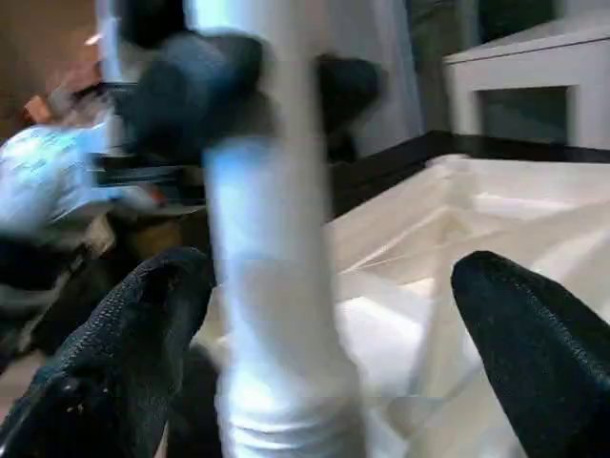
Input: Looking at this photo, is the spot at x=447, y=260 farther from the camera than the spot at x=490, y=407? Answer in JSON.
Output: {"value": true}
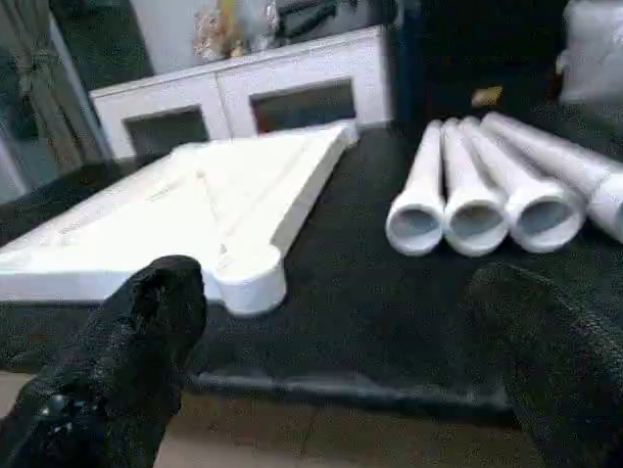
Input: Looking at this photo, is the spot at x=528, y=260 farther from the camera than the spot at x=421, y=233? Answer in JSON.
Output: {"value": false}
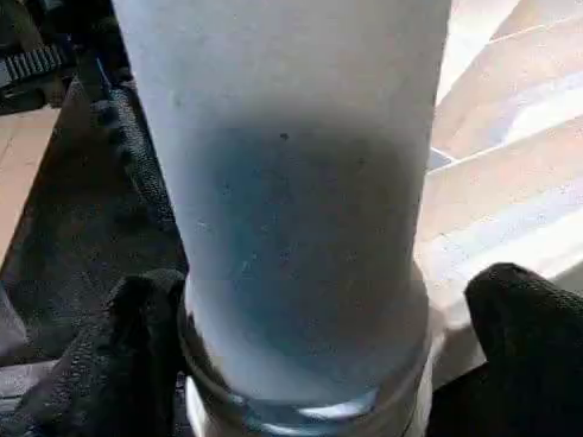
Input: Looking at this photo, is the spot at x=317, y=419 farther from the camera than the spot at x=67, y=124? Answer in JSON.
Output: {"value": false}
